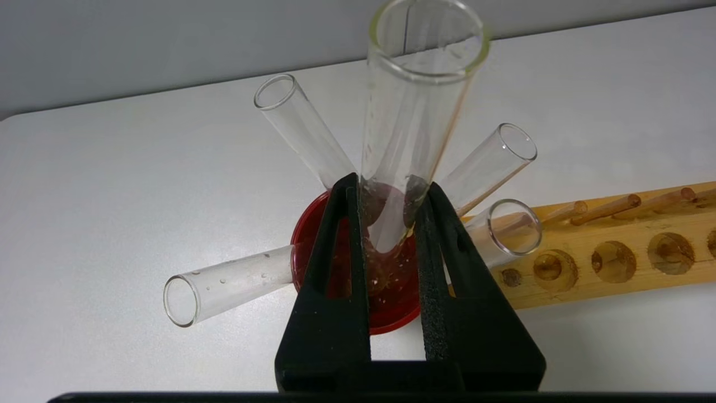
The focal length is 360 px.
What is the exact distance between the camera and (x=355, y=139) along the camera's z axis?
30.8 cm

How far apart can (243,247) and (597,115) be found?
0.311m

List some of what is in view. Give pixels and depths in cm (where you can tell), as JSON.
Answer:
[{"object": "cup", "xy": [392, 313], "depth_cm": 18.1}, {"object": "upright clear test tube", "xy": [417, 84]}]

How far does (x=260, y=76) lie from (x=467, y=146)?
0.198 m

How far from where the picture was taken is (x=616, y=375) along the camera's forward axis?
0.248 metres

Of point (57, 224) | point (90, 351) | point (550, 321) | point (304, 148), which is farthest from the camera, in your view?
point (57, 224)

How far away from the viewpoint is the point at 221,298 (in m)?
0.126

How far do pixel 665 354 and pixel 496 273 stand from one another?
17.1 cm

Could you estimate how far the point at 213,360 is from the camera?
10.71 inches

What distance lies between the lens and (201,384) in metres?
0.268

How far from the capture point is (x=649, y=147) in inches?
11.31

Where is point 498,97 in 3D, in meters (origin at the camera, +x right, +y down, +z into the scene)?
(0.124, -0.087, 0.309)

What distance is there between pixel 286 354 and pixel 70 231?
1.085ft

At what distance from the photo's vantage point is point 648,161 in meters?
0.284

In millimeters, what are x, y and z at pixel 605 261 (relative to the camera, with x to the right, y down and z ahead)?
(135, 33, 192)

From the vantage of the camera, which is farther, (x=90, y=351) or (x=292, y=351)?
(x=90, y=351)

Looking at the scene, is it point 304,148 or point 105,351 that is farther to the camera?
point 105,351

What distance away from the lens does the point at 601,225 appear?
0.228 metres
